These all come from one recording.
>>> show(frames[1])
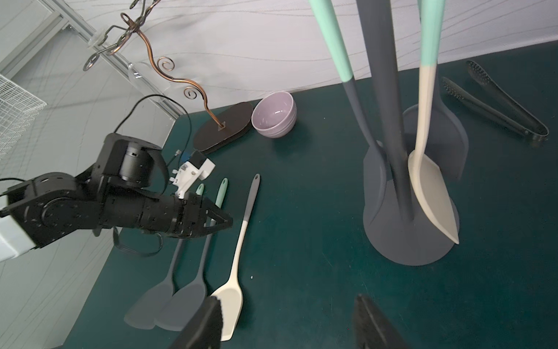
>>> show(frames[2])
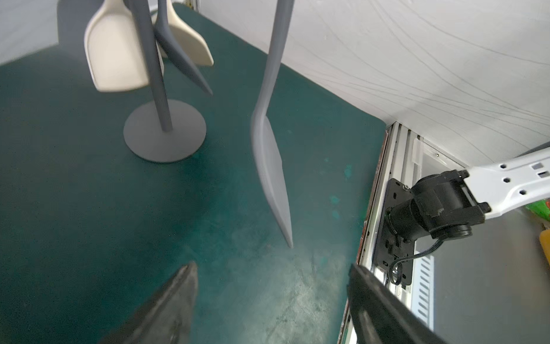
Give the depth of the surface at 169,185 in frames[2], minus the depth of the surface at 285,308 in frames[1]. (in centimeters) -10.1
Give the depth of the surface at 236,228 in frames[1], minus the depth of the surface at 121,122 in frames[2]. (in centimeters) 20.3
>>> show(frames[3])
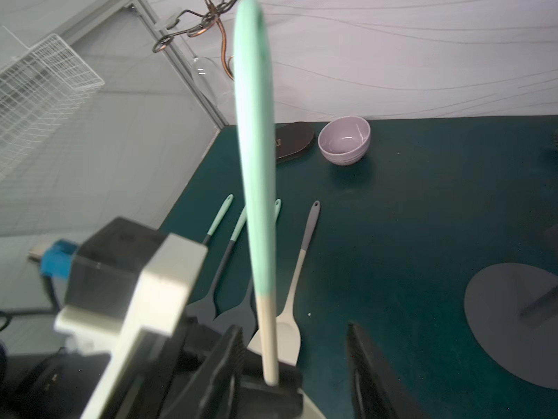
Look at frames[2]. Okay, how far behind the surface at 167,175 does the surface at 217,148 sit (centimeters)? 5.0
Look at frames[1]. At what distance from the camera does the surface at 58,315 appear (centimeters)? 64.8
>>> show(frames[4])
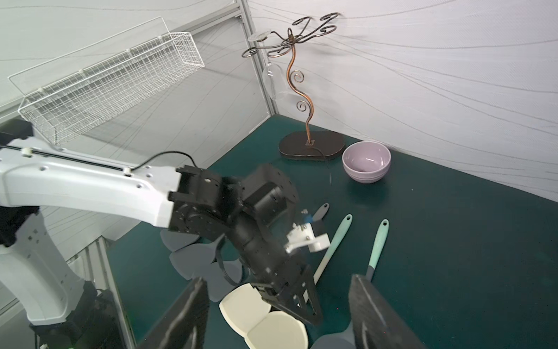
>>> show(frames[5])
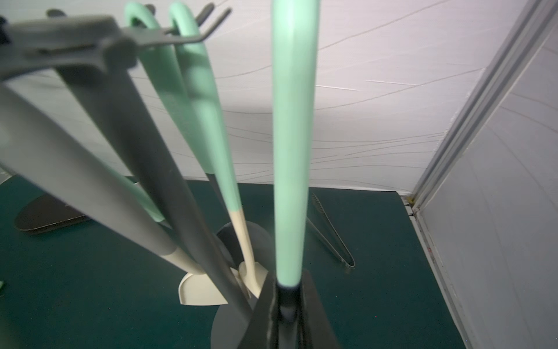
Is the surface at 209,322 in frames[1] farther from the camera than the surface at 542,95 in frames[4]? no
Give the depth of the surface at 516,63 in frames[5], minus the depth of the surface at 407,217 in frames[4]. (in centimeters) -23.3
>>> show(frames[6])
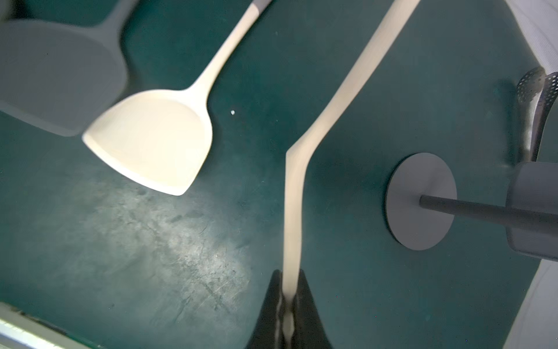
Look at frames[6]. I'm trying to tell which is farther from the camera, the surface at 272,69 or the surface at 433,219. surface at 433,219
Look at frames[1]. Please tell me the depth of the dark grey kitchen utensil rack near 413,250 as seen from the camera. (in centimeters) 37.6
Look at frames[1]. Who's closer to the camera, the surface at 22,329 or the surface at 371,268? surface at 371,268
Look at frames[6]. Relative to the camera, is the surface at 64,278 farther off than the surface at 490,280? no
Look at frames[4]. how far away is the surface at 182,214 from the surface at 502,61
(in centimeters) 57.3
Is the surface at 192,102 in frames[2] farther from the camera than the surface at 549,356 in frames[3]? yes
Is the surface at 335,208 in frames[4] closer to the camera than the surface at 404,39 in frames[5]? no
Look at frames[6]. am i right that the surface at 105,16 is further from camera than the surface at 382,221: no
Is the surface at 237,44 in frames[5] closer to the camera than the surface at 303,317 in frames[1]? yes
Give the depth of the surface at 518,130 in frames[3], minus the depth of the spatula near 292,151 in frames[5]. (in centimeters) 38.0
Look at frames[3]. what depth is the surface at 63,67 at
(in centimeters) 48.3
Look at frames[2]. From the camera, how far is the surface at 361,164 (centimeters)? 45.9
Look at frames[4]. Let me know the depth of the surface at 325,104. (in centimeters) 76.8
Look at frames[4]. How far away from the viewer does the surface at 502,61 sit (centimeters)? 40.6
